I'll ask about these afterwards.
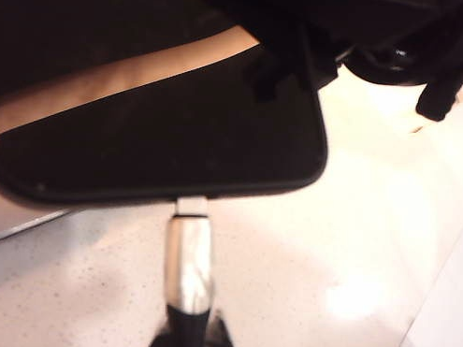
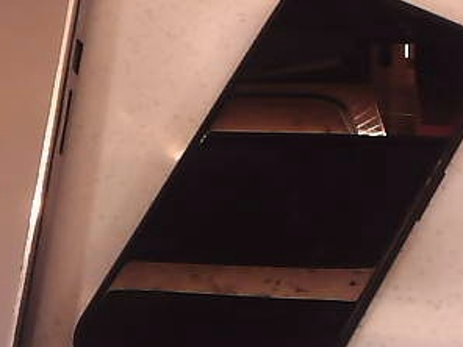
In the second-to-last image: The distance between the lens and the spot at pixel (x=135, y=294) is 22.9 cm.
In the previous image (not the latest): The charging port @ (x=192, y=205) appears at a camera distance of 9.2 cm.
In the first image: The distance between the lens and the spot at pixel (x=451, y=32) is 14.3 cm.
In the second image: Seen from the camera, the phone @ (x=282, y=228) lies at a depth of 23.1 cm.
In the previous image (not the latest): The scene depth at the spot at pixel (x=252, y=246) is 29.7 cm.
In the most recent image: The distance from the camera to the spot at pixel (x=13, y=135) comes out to 25.4 cm.
